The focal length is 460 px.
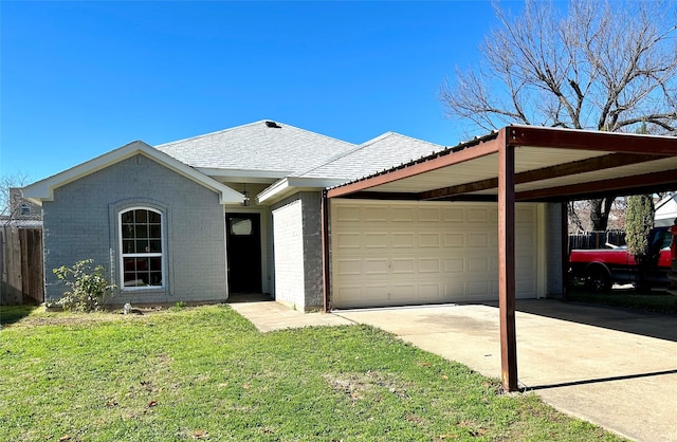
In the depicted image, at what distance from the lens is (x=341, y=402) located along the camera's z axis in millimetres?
4242

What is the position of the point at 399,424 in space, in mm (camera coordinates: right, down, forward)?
(496, 1662, 3740)

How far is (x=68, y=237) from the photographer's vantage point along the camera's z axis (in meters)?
10.4

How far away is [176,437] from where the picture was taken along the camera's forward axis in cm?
357

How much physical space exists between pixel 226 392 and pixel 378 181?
438cm

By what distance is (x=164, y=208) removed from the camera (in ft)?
36.0

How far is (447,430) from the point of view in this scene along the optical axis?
3598 mm

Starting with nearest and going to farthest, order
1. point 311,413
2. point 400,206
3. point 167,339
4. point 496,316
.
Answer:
point 311,413 < point 167,339 < point 496,316 < point 400,206

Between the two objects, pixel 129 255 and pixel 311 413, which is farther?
pixel 129 255

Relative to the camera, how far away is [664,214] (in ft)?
74.2

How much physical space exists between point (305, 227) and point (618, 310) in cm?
694

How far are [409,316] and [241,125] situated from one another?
10829 mm

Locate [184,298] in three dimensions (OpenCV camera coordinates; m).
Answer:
(-3.73, 1.89, 11.12)

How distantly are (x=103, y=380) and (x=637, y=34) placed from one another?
68.3 feet

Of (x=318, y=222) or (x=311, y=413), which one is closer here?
(x=311, y=413)

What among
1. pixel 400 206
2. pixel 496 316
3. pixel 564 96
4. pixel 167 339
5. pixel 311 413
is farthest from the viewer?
pixel 564 96

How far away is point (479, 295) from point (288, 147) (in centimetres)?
770

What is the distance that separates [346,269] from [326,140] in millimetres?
7629

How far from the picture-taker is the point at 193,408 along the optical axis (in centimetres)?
414

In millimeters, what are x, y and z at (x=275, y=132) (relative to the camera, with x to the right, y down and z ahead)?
(-2294, -3220, 16703)

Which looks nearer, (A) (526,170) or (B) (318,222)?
(A) (526,170)

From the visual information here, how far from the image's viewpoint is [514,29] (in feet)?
64.9

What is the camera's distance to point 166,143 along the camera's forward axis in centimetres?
1485
